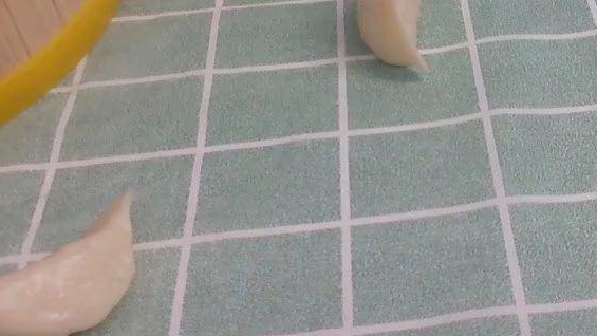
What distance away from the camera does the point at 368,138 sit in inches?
12.52

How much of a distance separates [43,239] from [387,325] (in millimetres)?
115

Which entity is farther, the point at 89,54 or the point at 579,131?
the point at 89,54

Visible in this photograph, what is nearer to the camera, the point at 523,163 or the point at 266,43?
the point at 523,163

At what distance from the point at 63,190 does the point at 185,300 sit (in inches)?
2.64

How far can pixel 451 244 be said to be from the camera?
11.03 inches

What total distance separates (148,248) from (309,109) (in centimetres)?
7.3

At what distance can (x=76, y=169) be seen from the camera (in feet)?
1.091

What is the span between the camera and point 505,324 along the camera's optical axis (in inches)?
10.14

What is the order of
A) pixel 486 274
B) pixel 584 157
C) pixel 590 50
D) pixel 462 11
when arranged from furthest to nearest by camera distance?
pixel 462 11 > pixel 590 50 > pixel 584 157 > pixel 486 274

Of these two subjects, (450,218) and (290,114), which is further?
(290,114)

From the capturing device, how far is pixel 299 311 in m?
0.275

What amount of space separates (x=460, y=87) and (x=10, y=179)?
153 mm

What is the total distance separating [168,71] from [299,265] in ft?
0.362

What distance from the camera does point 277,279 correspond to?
0.931 feet

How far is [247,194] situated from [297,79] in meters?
0.056

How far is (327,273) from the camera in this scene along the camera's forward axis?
0.925 ft

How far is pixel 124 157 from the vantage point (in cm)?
33.2

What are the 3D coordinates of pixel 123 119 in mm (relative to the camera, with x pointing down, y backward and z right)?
(-17, -347, -61)

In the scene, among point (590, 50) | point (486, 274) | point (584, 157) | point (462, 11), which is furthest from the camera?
point (462, 11)

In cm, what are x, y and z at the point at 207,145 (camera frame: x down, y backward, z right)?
(-0.8, -33.0, -3.0)

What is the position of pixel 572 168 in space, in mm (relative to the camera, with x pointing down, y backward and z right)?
(0, -292, 85)

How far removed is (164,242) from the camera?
30.2 centimetres
